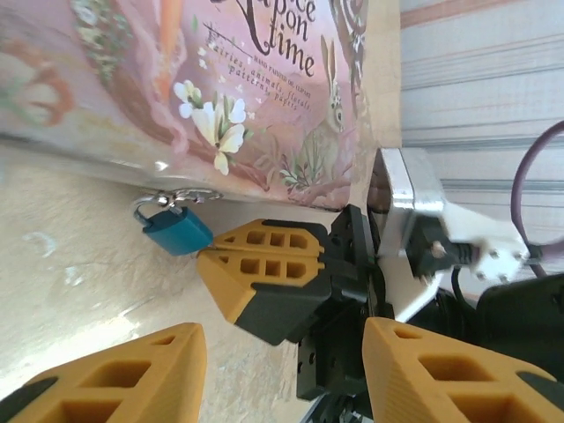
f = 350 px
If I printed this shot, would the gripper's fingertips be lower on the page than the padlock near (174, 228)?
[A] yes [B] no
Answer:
[A] yes
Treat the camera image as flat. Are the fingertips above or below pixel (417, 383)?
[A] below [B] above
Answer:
[B] above
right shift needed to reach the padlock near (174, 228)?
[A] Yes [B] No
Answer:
[B] No
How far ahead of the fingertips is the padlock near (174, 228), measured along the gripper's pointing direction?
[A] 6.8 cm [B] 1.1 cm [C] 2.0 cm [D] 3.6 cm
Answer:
[A] 6.8 cm
